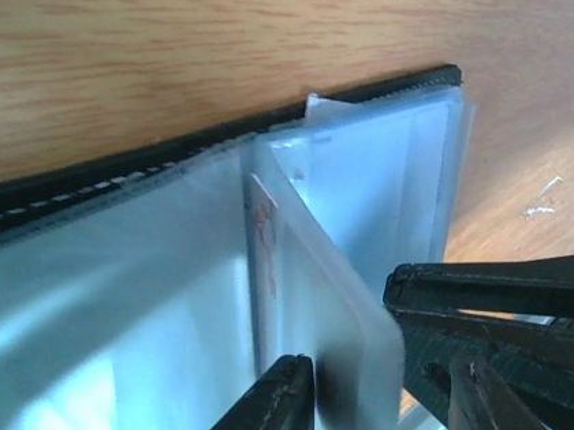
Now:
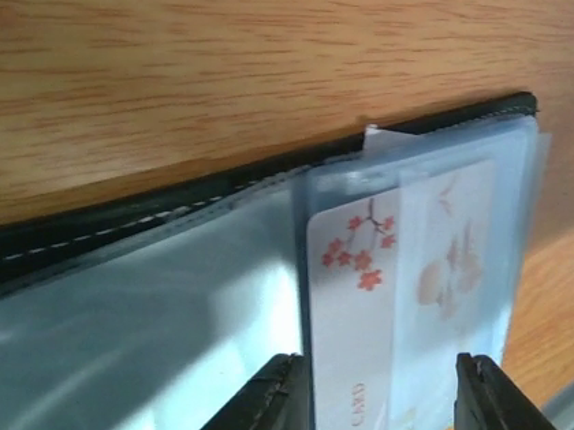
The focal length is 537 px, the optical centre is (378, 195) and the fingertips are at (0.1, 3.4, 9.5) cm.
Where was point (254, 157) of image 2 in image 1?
[204, 124]
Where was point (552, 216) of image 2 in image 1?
[475, 181]
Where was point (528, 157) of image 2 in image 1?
[454, 126]
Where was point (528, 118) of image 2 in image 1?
[454, 88]
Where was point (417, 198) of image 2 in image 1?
[356, 165]
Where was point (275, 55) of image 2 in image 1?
[222, 25]
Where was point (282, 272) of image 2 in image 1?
[231, 235]
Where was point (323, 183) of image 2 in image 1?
[269, 150]
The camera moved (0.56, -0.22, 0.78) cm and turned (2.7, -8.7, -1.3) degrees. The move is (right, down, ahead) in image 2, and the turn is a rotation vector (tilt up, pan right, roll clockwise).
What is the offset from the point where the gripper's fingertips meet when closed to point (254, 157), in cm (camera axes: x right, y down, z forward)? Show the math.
In image 1: (204, 124)
Lens distortion: small
Without the rotation = (204, 124) rotated by (-2.7, 8.7, 1.3) degrees = (292, 149)
Shift in x = 292 − 254 = 38 px
Pixels from centre = 292 − 378 = -86 px
Depth = (focal length × move right − pixels from centre × move ahead) ÷ shift = (537 × 0.56 − (-86) × 0.78) ÷ 38 = (300.72 − (-67.08)) ÷ 38 = 367.8 ÷ 38 = 9.7 cm
Right of the camera = (x − centre x) × depth ÷ focal length = (254 − 378) × 9.7 ÷ 537 = -2.2 cm
Down from the camera = (y − centre y) × depth ÷ focal length = (157 − 195) × 9.7 ÷ 537 = -0.7 cm
From the fingertips = (right, down, depth) − fingertips = (-2.2, -0.7, 9.7) − (0.1, 3.4, 9.5) = (-2.3, -4.1, 0.2) cm
If I closed now, would that point be between the fingertips? no
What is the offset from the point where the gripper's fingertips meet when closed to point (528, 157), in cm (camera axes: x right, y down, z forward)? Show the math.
In image 1: (454, 126)
Lens distortion: small
Without the rotation = (454, 126) rotated by (-2.7, 8.7, 1.3) degrees = (540, 152)
Shift in x = 540 − 528 = 12 px
Pixels from centre = 540 − 378 = 162 px
Depth = (focal length × move right − pixels from centre × move ahead) ÷ shift = (537 × 0.56 − 162 × 0.78) ÷ 12 = (300.72 − 126.36) ÷ 12 = 174.36 ÷ 12 = 14.5 cm
Right of the camera = (x − centre x) × depth ÷ focal length = (528 − 378) × 14.5 ÷ 537 = 4.1 cm
Down from the camera = (y − centre y) × depth ÷ focal length = (157 − 195) × 14.5 ÷ 537 = -1.0 cm
From the fingertips = (right, down, depth) − fingertips = (4.1, -1.0, 14.5) − (0.1, 3.4, 9.5) = (4.0, -4.4, 5.0) cm
If I closed now, would that point be between the fingertips? no
